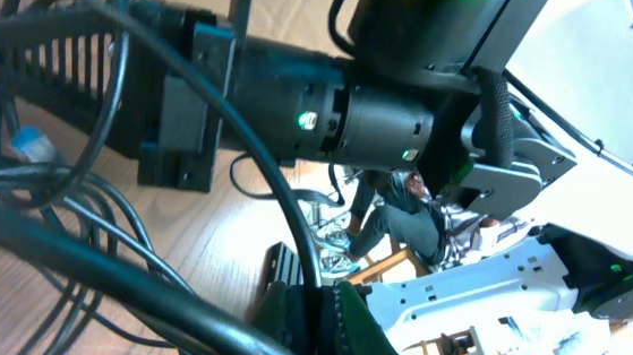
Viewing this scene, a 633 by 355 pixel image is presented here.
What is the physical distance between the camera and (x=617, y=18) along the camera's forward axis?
2915 mm

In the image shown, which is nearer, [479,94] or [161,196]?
[479,94]

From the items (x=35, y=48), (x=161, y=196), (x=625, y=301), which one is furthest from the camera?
(x=161, y=196)

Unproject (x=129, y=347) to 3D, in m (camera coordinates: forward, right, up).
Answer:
(0.342, -0.175, -0.159)

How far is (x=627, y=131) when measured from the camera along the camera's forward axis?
3.326 metres

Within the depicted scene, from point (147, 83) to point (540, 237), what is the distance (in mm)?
378

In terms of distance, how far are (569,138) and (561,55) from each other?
361.0 cm

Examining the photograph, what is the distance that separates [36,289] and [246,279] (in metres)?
0.270

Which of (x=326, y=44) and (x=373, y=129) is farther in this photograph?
(x=326, y=44)

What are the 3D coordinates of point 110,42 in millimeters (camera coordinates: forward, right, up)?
(138, -79, 52)

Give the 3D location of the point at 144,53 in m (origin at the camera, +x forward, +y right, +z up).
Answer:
(0.134, -0.064, 0.046)

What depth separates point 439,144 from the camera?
0.583ft

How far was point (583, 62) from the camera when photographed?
3089mm

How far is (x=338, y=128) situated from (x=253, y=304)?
1.371ft

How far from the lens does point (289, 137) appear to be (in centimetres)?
15.8

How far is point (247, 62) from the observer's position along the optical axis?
0.148 metres

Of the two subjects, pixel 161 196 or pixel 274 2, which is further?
pixel 274 2

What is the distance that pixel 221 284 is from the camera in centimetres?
48.3

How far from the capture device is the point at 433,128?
0.567ft

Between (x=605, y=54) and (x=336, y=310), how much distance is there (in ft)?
13.011

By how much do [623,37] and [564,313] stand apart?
3.710 meters

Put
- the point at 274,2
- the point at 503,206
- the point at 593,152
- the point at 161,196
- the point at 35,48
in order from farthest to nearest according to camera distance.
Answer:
1. the point at 274,2
2. the point at 161,196
3. the point at 593,152
4. the point at 503,206
5. the point at 35,48

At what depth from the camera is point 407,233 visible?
167.1cm
